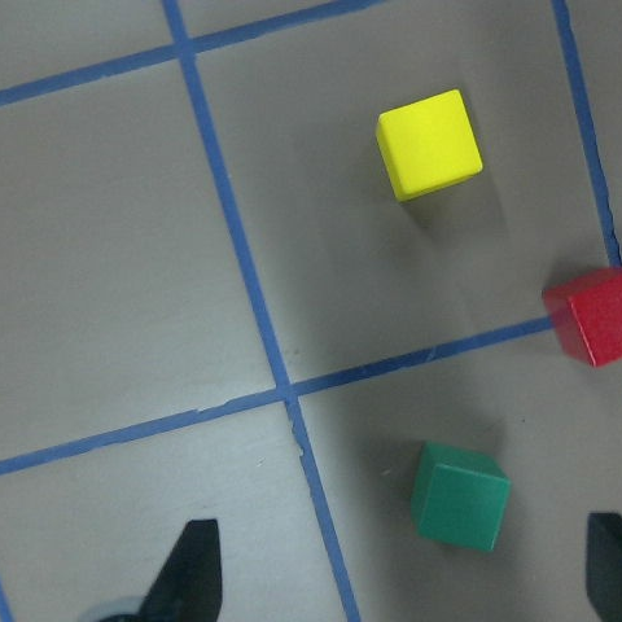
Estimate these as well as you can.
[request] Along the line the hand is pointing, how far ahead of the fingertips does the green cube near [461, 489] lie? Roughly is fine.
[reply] approx. 0.20 metres
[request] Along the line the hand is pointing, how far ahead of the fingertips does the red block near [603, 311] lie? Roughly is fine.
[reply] approx. 0.21 metres
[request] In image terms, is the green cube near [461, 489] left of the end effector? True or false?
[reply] false
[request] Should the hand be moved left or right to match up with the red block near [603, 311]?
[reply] right
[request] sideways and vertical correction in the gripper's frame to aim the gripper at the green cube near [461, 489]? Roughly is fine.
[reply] 0.05 metres right, then 0.07 metres down
